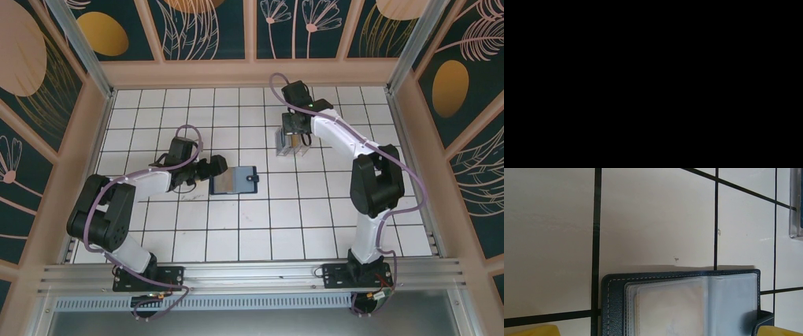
Within 2 inches, is the end effector aimed at the open card holder at (x=677, y=327)? (Y/N)
=> Y.
I need the approach-axis distance from the fingertips to the open card holder at (x=677, y=327). (in inches) Tell me briefly.
=> Around 1.2 inches to go.
